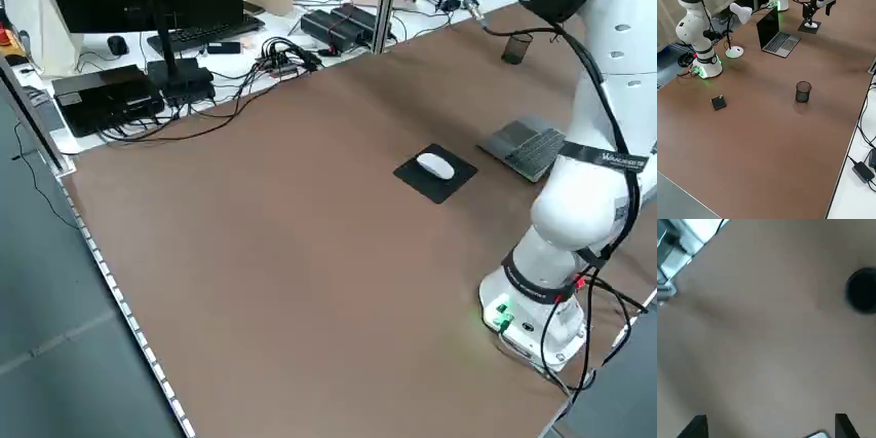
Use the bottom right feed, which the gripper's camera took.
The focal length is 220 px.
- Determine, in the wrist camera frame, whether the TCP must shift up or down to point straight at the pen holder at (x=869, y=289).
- Up
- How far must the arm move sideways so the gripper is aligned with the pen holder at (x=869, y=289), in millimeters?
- 197 mm right
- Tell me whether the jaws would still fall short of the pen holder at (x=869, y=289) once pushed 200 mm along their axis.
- Yes
